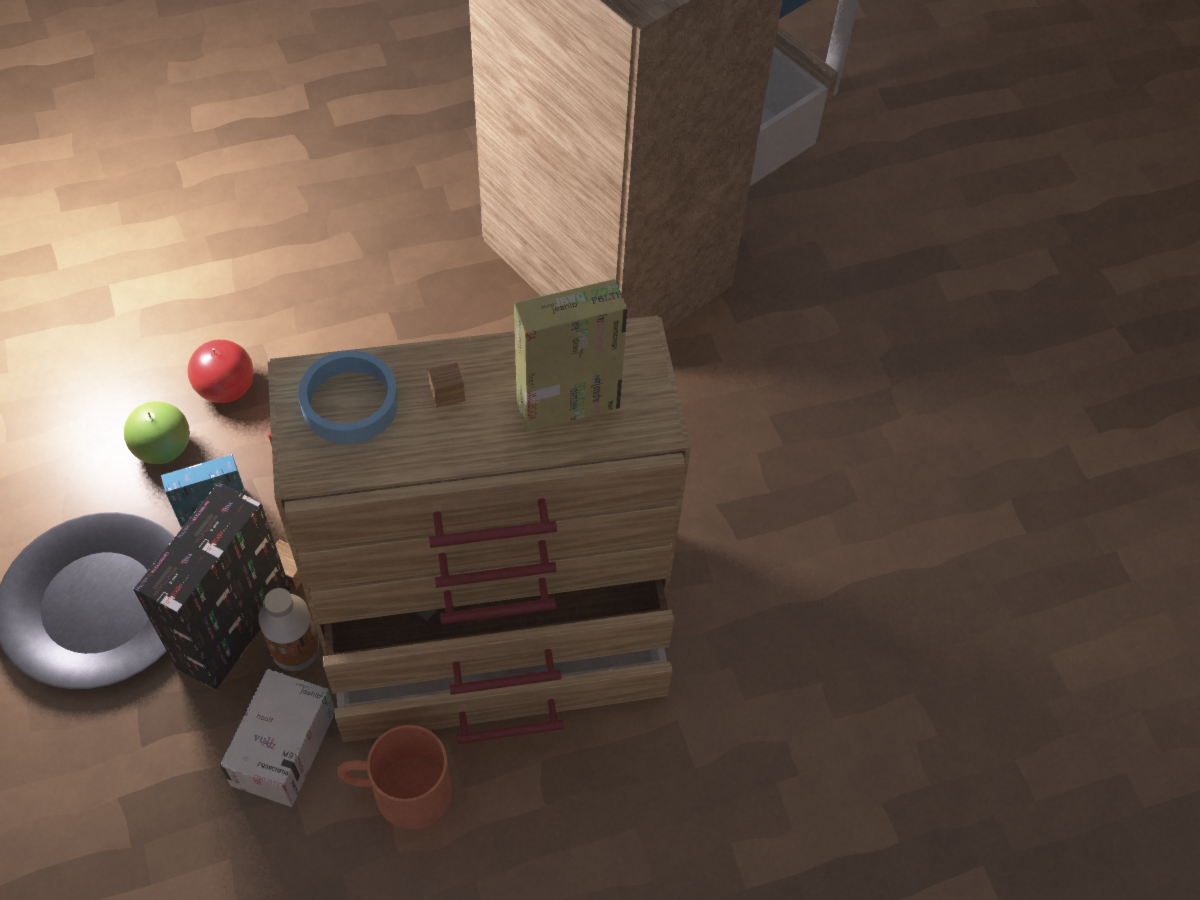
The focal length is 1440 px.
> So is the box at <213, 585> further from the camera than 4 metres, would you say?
No
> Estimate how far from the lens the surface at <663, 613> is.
Approximately 1.55 metres.
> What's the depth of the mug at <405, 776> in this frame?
1.61 metres, roughly.
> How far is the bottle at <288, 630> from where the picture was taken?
Maybe 1.60 metres.
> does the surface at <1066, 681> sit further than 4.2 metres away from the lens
No
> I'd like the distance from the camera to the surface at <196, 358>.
The camera is 1.83 metres from the surface at <196, 358>.
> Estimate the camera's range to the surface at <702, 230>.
Estimated at 1.83 metres.
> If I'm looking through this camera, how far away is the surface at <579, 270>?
About 1.85 metres from the camera.
